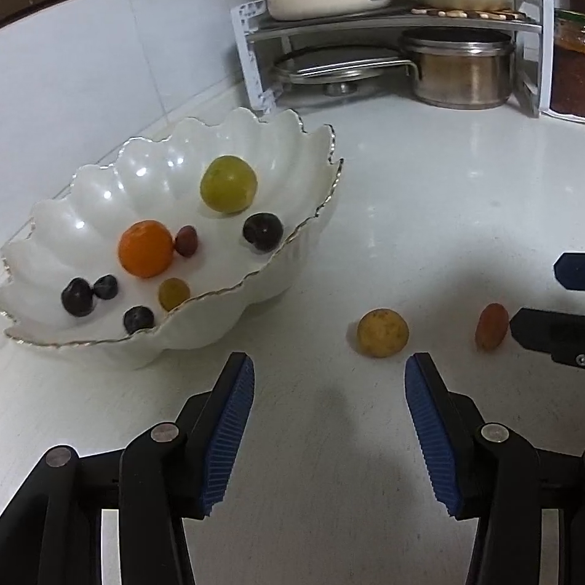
(1) From the camera's view, which side of the green fruit at (x=229, y=184) should you push, left or right, to slide it toward the yellow fruit at (x=382, y=331)?
Solution: left
(2) If the yellow fruit at (x=382, y=331) were nudged slightly to the right in the image, would the gap between it and the green fruit at (x=229, y=184) in the photo shrink?
Solution: no
